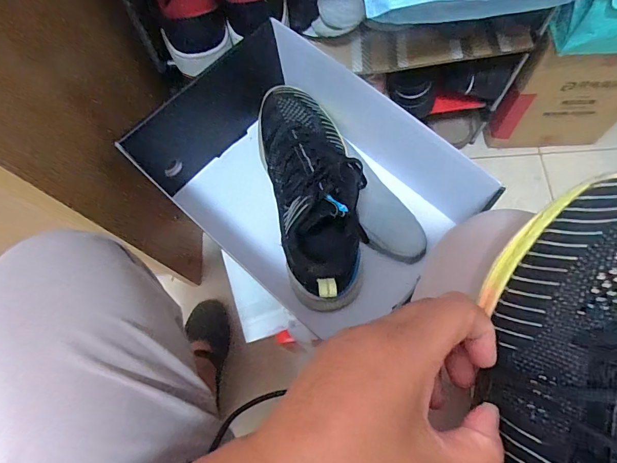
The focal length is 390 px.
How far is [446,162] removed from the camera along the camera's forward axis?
1.352ft

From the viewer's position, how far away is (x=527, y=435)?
180 millimetres

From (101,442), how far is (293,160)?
0.313 meters

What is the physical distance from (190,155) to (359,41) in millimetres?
297

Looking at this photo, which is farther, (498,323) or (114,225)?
(114,225)

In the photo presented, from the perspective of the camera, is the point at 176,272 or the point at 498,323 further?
the point at 176,272

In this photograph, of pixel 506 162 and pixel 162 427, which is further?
pixel 506 162

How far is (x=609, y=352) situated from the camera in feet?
0.558

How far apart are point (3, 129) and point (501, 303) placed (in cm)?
43.7

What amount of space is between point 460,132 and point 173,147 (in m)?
0.569

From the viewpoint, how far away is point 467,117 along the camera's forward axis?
772mm

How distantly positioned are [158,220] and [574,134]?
787 millimetres

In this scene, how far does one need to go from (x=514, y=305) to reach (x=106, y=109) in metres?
0.520

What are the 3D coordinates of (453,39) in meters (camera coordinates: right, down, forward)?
(0.213, -0.280, 0.555)

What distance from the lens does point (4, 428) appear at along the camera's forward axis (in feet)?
0.830

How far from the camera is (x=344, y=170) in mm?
407

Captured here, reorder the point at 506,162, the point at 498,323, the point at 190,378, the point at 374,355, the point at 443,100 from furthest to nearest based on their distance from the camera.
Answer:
the point at 506,162 > the point at 443,100 > the point at 190,378 > the point at 498,323 > the point at 374,355

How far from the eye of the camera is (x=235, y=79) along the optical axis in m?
0.531

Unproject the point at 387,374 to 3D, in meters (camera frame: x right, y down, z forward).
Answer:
(0.034, 0.062, 0.167)

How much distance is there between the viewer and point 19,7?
1.299ft

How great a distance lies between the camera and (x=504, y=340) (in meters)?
0.199

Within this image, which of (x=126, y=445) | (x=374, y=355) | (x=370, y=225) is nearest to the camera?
(x=374, y=355)

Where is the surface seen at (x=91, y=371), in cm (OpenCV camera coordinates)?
(-14.1, 9.2, 26.4)
